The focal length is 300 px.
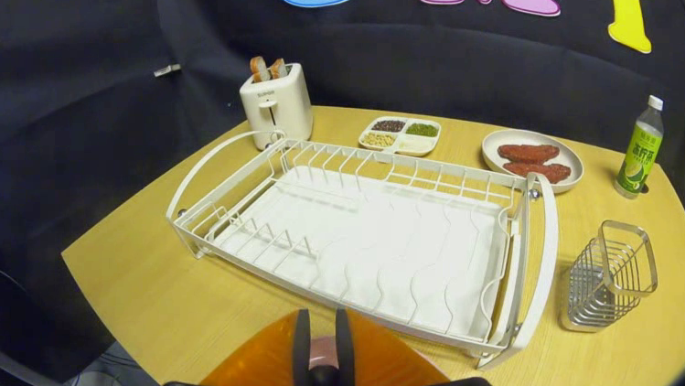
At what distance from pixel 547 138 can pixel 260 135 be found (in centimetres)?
59.4

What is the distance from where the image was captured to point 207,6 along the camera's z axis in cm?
72.2

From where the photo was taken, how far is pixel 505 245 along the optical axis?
12.76 inches

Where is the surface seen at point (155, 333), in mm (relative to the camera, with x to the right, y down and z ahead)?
(-225, 198, 275)

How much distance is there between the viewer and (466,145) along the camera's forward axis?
21.66 inches

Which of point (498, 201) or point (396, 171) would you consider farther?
point (396, 171)

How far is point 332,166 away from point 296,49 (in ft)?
1.585

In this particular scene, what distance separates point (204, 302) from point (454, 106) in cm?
73.7

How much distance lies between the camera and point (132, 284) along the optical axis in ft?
1.120

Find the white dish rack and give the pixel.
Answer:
[542, 255]

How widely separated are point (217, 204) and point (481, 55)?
0.692 meters

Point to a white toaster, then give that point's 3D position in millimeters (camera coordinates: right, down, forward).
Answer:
(276,104), at (-123, -193, 537)

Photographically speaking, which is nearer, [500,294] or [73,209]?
[500,294]

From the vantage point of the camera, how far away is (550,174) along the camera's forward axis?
416 millimetres

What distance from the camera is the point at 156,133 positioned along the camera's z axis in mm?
804

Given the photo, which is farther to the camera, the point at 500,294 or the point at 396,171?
the point at 396,171

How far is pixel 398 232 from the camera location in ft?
1.231

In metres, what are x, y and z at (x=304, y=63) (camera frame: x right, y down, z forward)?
(-0.106, -0.429, 0.787)

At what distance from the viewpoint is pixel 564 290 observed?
25.1 cm

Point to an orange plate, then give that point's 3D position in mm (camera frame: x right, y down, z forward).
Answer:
[259,369], at (-28, 70, 84)

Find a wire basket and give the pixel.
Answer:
(609, 275)

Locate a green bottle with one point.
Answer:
(639, 150)
